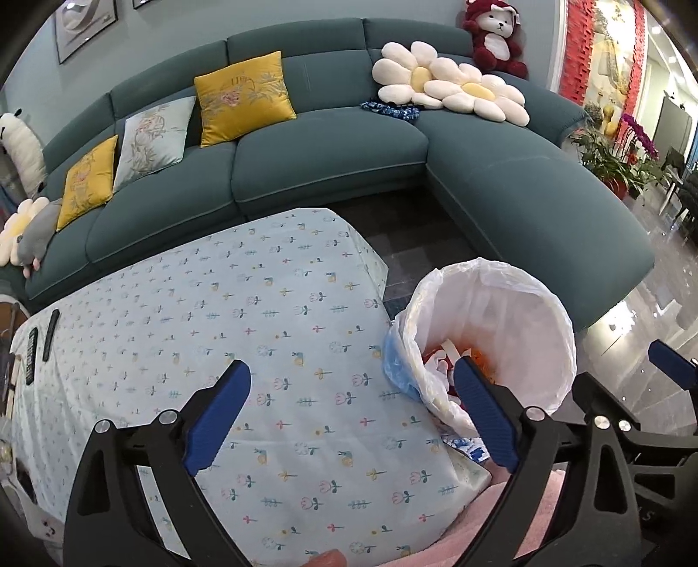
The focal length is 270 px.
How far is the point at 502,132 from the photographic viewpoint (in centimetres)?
80.4

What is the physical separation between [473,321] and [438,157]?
61.7 centimetres

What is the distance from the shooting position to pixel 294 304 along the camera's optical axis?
37.6cm

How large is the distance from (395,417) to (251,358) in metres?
0.195

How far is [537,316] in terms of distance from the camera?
343 mm

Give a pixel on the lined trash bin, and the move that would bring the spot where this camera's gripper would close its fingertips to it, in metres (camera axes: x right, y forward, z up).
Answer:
(541, 314), offset (0.294, 0.204, -0.013)

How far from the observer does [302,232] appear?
468 millimetres

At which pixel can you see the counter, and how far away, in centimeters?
(210,314), 37.2 centimeters

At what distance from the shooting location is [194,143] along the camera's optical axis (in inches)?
37.71

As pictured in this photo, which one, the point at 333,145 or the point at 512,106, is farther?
the point at 512,106

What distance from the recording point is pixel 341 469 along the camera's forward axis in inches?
9.48

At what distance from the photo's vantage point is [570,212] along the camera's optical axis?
20.66 inches

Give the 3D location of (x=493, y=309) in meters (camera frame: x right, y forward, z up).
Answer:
(0.238, 0.400, -0.042)

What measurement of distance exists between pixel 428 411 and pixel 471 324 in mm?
225

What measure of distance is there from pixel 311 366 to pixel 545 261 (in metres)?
0.534

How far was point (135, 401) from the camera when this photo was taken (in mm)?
281

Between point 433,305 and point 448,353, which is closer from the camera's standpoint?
point 433,305

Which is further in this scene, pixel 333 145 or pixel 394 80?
pixel 394 80

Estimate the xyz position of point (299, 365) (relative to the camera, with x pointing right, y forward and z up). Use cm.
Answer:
(-6.2, 32.0, -10.2)
